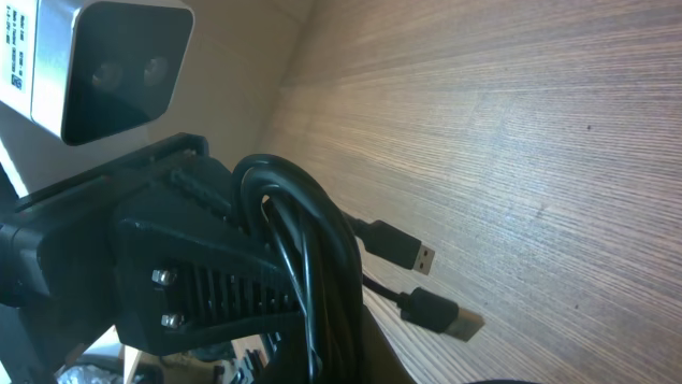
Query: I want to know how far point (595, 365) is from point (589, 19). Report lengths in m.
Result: Just about 0.256 meters.
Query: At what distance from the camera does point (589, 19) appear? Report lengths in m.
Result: Estimated at 0.278 meters.
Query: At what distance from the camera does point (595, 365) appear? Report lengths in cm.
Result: Close to 21.2 centimeters.
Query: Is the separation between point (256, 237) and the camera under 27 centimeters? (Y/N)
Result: Y
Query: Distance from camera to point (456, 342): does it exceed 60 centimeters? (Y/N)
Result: N
